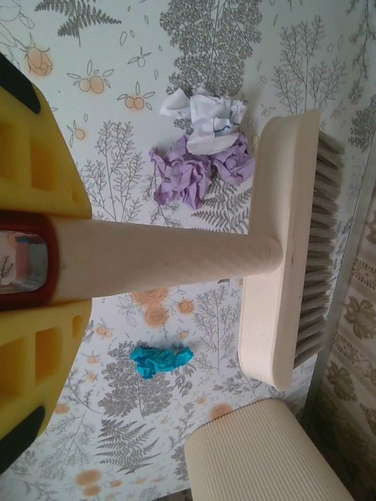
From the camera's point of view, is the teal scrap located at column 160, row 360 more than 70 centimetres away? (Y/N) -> N
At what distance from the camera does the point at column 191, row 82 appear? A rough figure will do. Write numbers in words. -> twenty-seven centimetres
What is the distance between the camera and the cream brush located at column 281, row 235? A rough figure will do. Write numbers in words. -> fifteen centimetres
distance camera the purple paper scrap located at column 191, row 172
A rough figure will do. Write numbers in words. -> twenty-nine centimetres
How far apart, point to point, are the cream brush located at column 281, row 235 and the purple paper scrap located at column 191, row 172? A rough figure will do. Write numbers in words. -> sixteen centimetres
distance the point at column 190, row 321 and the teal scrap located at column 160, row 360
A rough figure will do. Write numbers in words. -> six centimetres
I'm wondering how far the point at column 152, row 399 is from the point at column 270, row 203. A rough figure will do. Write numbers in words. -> thirty-nine centimetres
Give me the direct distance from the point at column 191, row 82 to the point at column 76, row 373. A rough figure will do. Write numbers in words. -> thirty-six centimetres
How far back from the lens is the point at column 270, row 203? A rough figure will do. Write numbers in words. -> sixteen centimetres
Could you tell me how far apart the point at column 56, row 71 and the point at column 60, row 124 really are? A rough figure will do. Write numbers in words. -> four centimetres
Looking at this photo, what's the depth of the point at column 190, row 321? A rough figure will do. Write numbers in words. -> forty centimetres
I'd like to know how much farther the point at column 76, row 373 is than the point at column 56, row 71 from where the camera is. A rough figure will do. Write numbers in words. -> fourteen centimetres
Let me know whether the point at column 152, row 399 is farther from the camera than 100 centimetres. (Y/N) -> N
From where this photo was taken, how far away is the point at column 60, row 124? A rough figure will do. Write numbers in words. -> twenty-six centimetres
